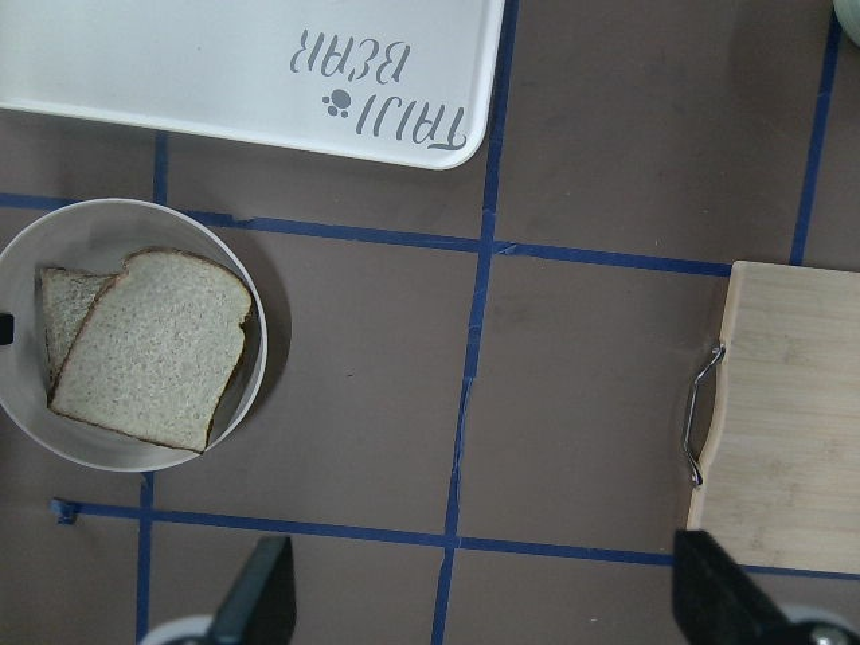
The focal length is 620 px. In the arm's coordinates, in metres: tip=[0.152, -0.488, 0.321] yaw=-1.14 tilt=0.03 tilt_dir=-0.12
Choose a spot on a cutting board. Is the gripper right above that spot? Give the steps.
Cutting board: at (777, 497)
Spot straight below the gripper: (443, 361)
Error right in the image ≈ 0.256 m
Error up in the image ≈ -0.110 m
Image right, in the arm's axes = (cos(yaw), sin(yaw)) = (cos(-1.14), sin(-1.14)) = (0.418, -0.909)
Image up, in the arm's axes = (-sin(yaw), cos(yaw)) = (0.909, 0.418)
Move = error right · image right + error up · image up = 0.256 · (0.418, -0.909) + (-0.110) · (0.909, 0.418) = (0.007, -0.279) m
New position = tip + move = (0.152, -0.488) + (0.007, -0.279) = (0.159, -0.767) m
Distance to move = √(0.007² + (-0.279)²) = 0.279 m
Lined up (within 0.02 m)? 0.279 ≥ 0.02, so no
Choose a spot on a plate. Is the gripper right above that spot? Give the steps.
Plate: at (88, 235)
Spot straight below the gripper: (443, 361)
Error right in the image ≈ -0.251 m
Error up in the image ≈ 0.099 m
Image right, in the arm's axes = (cos(yaw), sin(yaw)) = (cos(-1.14), sin(-1.14)) = (0.418, -0.909)
Image up, in the arm's axes = (-sin(yaw), cos(yaw)) = (0.909, 0.418)
Move = error right · image right + error up · image up = -0.251 · (0.418, -0.909) + 0.099 · (0.909, 0.418) = (-0.015, 0.270) m
New position = tip + move = (0.152, -0.488) + (-0.015, 0.270) = (0.137, -0.218) m
Distance to move = √((-0.015)² + 0.270²) = 0.270 m
Lined up (within 0.02 m)? 0.270 ≥ 0.02, so no
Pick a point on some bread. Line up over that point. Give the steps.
Bread: at (153, 356)
Spot straight below the gripper: (443, 361)
Error right in the image ≈ -0.199 m
Error up in the image ≈ 0.014 m
Image right, in the arm's axes = (cos(yaw), sin(yaw)) = (cos(-1.14), sin(-1.14)) = (0.418, -0.909)
Image up, in the arm's axes = (-sin(yaw), cos(yaw)) = (0.909, 0.418)
Move = error right · image right + error up · image up = -0.199 · (0.418, -0.909) + 0.014 · (0.909, 0.418) = (-0.070, 0.187) m
New position = tip + move = (0.152, -0.488) + (-0.070, 0.187) = (0.082, -0.301) m
Distance to move = √((-0.070)² + 0.187²) = 0.200 m
Already lined up (within 0.02 m)? 0.200 ≥ 0.02, so no
